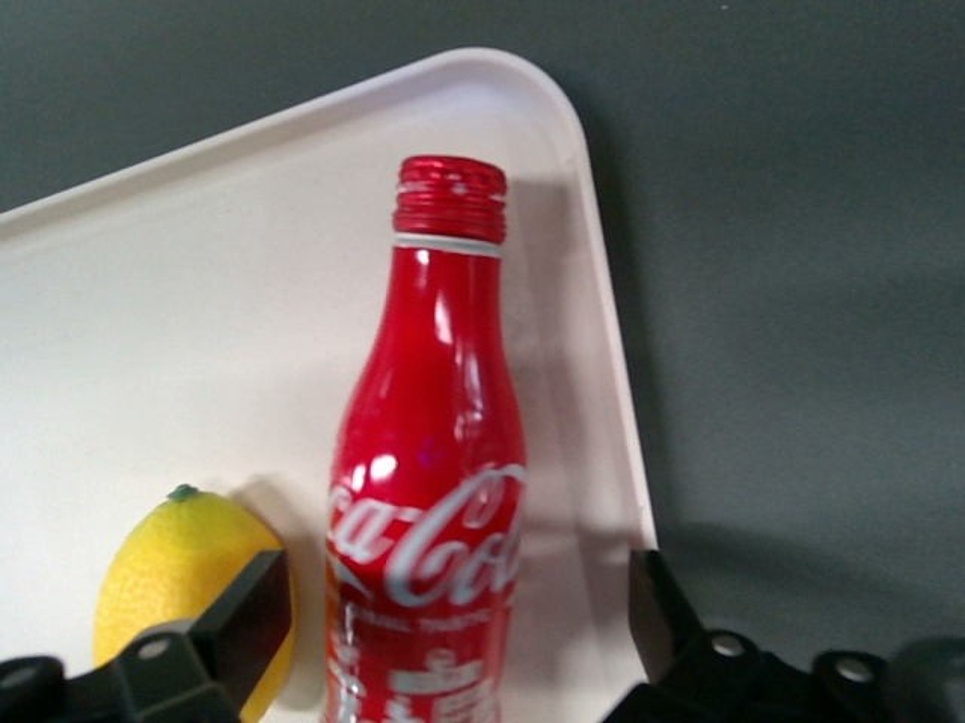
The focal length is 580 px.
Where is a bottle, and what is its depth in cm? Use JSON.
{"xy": [427, 485], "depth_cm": 13.4}
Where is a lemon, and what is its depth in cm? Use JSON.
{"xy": [189, 549], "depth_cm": 17.1}
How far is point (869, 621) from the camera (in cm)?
16.1
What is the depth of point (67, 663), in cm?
25.2
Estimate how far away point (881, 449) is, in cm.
15.6
